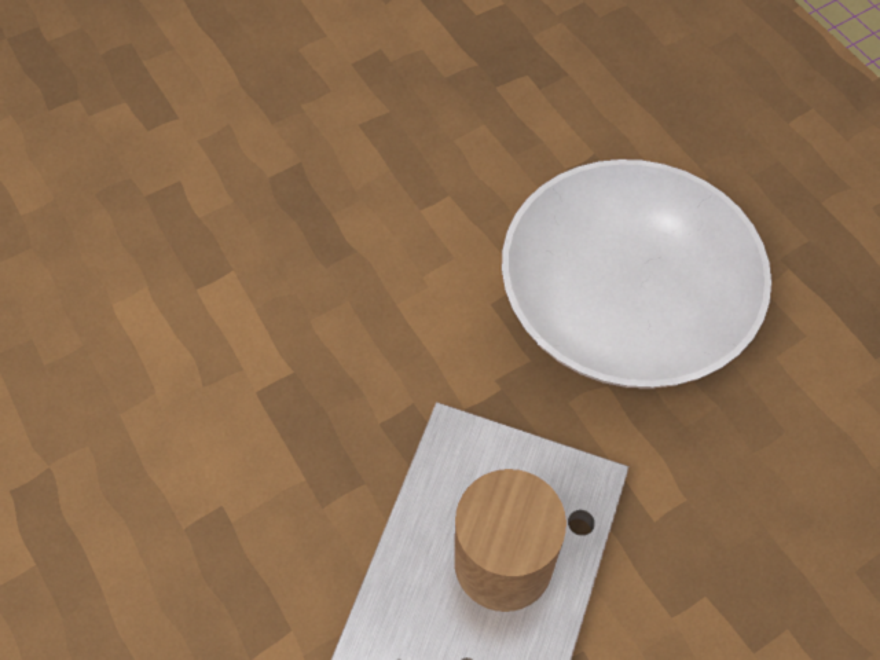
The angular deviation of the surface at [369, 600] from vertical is 90 degrees.
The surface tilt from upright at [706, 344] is 52 degrees.
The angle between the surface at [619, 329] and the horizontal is 0 degrees.
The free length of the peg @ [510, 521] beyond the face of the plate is 2.1 inches.
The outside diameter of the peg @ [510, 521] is 1.6 inches.
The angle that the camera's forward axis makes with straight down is 29 degrees.
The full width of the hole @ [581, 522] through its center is 0.5 inches.
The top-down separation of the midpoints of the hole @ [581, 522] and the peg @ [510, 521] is 1.5 inches.
